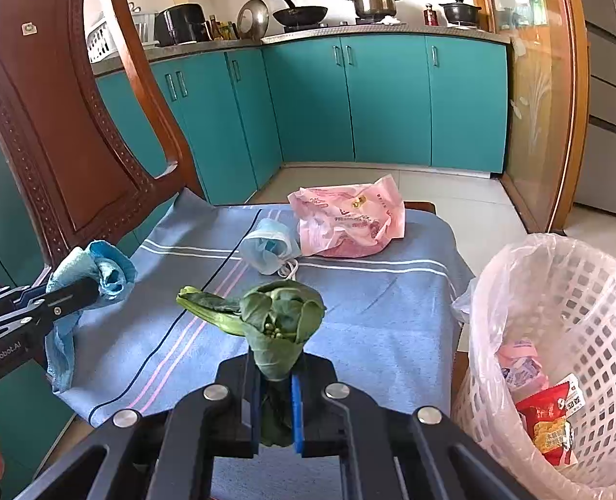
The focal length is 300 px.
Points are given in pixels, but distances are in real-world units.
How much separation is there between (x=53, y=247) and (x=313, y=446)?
353 mm

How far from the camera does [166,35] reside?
104.1 centimetres

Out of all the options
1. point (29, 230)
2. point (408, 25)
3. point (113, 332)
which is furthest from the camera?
point (408, 25)

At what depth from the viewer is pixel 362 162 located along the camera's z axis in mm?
1578

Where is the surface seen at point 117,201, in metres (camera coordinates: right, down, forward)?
(-0.260, -0.069, 0.346)

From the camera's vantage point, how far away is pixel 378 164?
155.8 cm

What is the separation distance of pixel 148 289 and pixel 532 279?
463 millimetres

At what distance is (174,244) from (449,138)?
4.671 ft

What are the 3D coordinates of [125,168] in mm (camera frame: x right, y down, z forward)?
(-257, -119, 356)

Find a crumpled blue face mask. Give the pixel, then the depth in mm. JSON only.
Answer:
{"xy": [269, 245], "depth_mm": 329}

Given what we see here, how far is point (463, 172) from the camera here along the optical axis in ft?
4.667

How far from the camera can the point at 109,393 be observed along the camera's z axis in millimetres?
217

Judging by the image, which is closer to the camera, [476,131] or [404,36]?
[404,36]

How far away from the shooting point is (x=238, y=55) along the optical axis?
111.9cm

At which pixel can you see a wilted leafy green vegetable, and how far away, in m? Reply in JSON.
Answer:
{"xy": [276, 323], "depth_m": 0.086}

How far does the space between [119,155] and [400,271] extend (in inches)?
15.59

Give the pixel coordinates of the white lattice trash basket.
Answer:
[596, 332]

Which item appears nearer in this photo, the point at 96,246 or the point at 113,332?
the point at 96,246

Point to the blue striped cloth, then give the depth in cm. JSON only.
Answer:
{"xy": [369, 313], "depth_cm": 27.0}

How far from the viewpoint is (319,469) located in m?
0.160

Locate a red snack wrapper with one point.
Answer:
(548, 419)

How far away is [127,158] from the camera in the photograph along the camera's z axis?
35.8 centimetres

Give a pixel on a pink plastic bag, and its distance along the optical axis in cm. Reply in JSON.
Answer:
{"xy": [349, 223], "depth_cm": 33.3}
